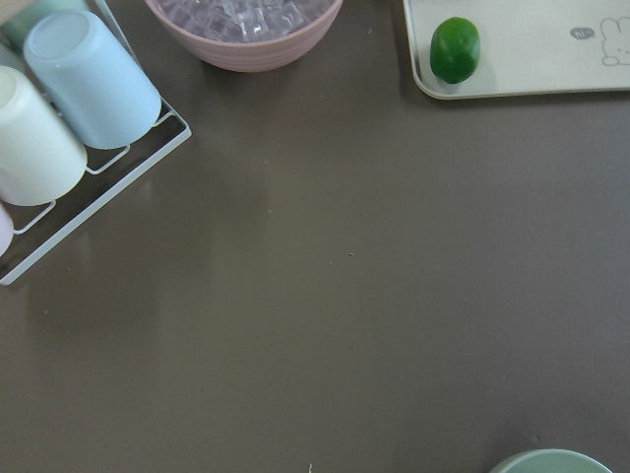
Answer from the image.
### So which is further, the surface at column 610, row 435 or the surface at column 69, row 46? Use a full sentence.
Seen from the camera, of the surface at column 610, row 435 and the surface at column 69, row 46 the further one is the surface at column 610, row 435.

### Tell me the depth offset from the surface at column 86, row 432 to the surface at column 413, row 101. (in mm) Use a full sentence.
The additional distance from the camera to the surface at column 413, row 101, beyond the surface at column 86, row 432, is 90 millimetres.

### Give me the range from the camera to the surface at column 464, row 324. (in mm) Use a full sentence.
Measured from the camera, the surface at column 464, row 324 is 431 millimetres away.

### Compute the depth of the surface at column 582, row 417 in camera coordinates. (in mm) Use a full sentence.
The surface at column 582, row 417 is at a depth of 415 millimetres.

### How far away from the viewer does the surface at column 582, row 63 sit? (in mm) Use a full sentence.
From where the picture was taken, the surface at column 582, row 63 is about 504 millimetres away.

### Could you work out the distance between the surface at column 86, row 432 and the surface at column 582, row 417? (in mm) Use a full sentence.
The surface at column 86, row 432 and the surface at column 582, row 417 sit about 443 millimetres from each other.

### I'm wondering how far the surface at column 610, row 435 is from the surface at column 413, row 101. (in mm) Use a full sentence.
Measured point to point, the surface at column 413, row 101 and the surface at column 610, row 435 are 371 millimetres apart.

